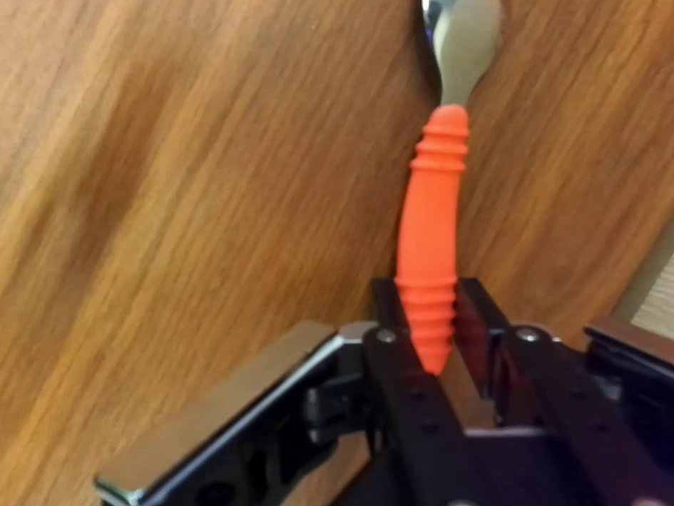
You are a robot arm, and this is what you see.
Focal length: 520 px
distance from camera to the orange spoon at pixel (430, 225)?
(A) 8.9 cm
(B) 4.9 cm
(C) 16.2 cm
C
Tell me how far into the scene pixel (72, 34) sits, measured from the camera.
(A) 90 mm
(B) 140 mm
B
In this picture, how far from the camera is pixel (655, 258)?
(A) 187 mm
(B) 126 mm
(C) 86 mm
A
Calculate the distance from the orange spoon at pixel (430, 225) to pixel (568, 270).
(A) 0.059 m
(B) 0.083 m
A
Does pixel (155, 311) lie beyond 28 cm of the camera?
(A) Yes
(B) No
B
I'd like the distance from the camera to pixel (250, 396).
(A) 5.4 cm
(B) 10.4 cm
B
